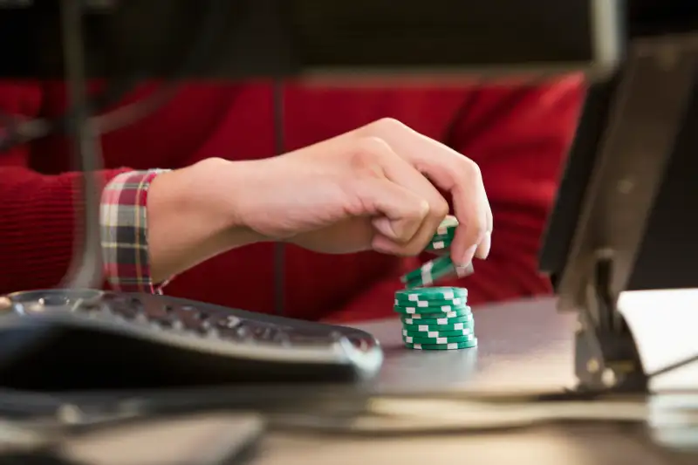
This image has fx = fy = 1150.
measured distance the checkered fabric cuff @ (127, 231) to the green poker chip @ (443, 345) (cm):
20
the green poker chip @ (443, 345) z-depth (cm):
64
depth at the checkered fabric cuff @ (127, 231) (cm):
69
